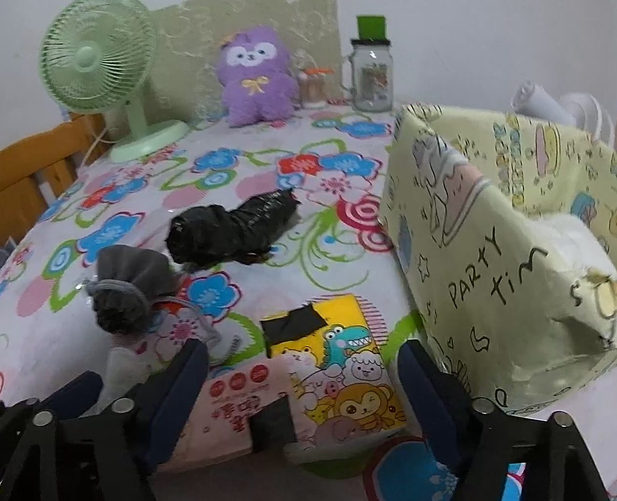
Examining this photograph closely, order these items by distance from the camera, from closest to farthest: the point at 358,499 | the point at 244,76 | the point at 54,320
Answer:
the point at 358,499 < the point at 54,320 < the point at 244,76

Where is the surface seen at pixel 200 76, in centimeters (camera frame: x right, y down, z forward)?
(-22.9, -38.0, 54.9)

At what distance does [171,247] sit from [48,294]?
6.34 inches

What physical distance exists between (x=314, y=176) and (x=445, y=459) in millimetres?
290

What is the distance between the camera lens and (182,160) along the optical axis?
1.333 ft

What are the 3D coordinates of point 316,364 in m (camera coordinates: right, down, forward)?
(0.004, 0.049, 0.125)

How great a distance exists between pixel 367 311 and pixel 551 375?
0.118 m

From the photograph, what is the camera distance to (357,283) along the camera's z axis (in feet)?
0.631

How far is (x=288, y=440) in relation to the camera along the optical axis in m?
0.095

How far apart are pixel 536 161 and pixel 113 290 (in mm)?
307

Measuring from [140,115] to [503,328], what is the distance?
618mm

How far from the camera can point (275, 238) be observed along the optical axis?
23.7 cm

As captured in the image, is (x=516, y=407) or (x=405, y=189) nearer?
(x=516, y=407)

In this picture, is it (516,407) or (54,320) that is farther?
(54,320)

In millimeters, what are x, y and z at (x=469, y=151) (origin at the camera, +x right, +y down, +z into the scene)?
(110, -68, 179)

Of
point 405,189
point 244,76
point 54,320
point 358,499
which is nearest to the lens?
point 358,499

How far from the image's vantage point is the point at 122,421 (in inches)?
2.35

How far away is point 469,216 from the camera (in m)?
0.091

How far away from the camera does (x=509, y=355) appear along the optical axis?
0.240ft

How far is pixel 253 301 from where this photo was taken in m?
0.188

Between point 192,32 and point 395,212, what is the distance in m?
0.605

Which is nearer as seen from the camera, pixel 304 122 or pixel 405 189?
pixel 405 189

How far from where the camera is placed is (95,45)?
28.8 centimetres
